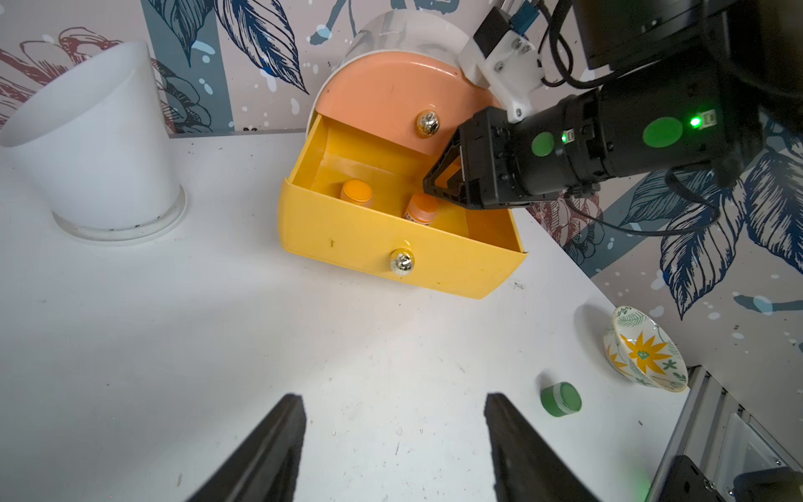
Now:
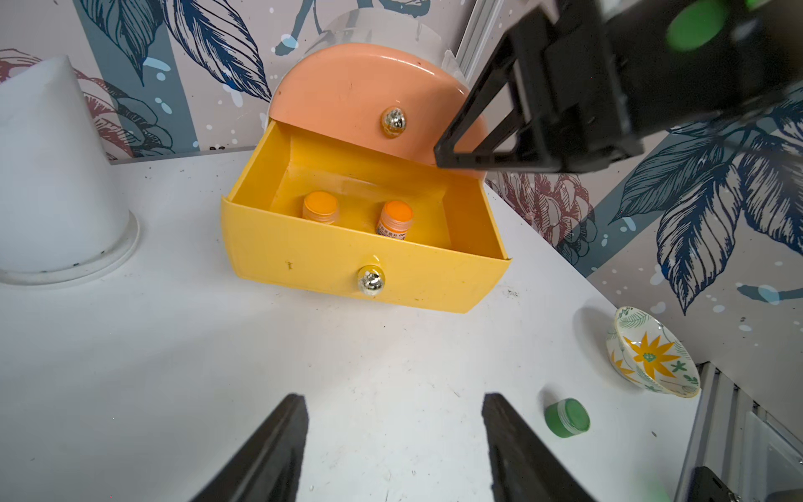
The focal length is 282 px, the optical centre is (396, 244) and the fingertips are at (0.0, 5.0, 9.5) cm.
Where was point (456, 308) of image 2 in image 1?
[472, 294]
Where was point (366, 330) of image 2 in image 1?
[384, 307]
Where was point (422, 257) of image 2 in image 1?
[449, 245]
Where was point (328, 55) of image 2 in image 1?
[375, 60]
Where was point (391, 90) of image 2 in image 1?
[428, 95]
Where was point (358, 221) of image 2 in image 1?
[389, 209]
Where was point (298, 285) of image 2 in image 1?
[335, 261]
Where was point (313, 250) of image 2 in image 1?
[354, 231]
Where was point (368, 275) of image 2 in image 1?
[401, 256]
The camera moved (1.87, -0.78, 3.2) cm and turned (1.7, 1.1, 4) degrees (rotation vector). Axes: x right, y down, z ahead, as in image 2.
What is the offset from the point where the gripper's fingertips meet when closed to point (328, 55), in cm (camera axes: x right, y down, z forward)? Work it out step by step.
Match in image 1: (375, 60)
Lens distortion: small
Without the rotation = (375, 60) rotated by (-1.7, -1.1, -4) degrees = (358, 73)
Disparity in x = 358 − 328 = 30 px
Pixels from centre = 358 − 396 = -38 px
Depth = (focal length × move right − pixels from centre × move ahead) ÷ disparity = (282 × 1.87 − (-38) × 3.2) ÷ 30 = (527.34 − (-121.6)) ÷ 30 = 648.94 ÷ 30 = 21.6 cm
Right of the camera ≈ -5.1 cm
Down from the camera ≈ -13.6 cm
Offset = (right, down, depth) − fingertips = (-5.1, -13.6, 21.6) − (0.0, 5.0, 9.5) = (-5.1, -18.6, 12.1) cm
Between the fingers? no
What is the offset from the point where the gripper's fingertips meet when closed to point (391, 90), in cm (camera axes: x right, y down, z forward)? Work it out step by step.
Match in image 1: (428, 95)
Lens distortion: small
Without the rotation = (428, 95) rotated by (-1.7, -1.1, -4) degrees = (412, 104)
Disparity in x = 412 − 391 = 21 px
Pixels from centre = 412 − 396 = 16 px
Depth = (focal length × move right − pixels from centre × move ahead) ÷ disparity = (282 × 1.87 − 16 × 3.2) ÷ 21 = (527.34 − 51.2) ÷ 21 = 476.14 ÷ 21 = 22.7 cm
Right of the camera ≈ -0.4 cm
Down from the camera ≈ -11.6 cm
Offset = (right, down, depth) − fingertips = (-0.4, -11.6, 22.7) − (0.0, 5.0, 9.5) = (-0.4, -16.6, 13.2) cm
Between the fingers? no
